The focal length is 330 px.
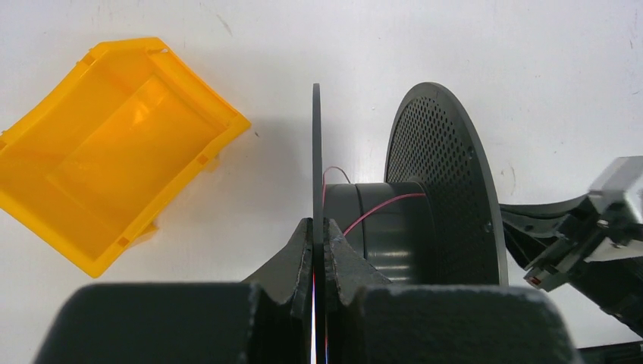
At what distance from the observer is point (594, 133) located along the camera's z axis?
1.428 feet

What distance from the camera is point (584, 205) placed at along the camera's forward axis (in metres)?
0.266

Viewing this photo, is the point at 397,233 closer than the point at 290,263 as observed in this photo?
No

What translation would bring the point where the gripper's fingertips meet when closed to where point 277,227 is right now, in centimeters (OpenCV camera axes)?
(-5.1, 2.6, 20.1)

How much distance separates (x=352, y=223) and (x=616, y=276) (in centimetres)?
23.2

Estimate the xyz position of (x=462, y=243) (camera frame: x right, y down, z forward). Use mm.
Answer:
(57, 25, 138)

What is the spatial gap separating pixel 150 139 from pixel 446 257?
30.1cm

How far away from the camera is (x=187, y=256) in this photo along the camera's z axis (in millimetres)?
333

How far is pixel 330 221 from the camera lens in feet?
0.450

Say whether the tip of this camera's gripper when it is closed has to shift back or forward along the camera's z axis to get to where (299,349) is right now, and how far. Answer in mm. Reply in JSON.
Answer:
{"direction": "back", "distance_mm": 91}

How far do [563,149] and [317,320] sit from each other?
0.454m

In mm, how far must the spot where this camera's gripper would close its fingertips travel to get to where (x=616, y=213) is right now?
203

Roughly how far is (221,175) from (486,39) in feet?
1.172

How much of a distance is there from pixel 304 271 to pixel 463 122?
93 millimetres

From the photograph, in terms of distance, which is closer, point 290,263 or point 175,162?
point 290,263

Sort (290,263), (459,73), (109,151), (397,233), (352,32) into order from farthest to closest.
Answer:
(459,73)
(352,32)
(109,151)
(397,233)
(290,263)

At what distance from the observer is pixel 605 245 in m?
0.237

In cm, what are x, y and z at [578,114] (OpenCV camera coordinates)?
(33.5, -9.3, 43.1)

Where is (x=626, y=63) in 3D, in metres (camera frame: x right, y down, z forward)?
(0.413, -0.167, 0.447)

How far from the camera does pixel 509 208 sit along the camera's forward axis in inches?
13.09

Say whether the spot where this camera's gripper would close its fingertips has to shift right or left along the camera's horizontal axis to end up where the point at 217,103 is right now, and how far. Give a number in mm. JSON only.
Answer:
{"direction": "left", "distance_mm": 100}

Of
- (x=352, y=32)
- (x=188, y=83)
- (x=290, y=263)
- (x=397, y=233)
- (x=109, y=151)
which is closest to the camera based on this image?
(x=290, y=263)

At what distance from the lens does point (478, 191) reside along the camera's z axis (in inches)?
4.88

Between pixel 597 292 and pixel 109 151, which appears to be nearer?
pixel 597 292

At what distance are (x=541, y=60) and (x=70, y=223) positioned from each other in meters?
0.547

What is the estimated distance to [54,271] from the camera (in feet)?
1.017

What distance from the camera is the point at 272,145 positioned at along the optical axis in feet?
1.151
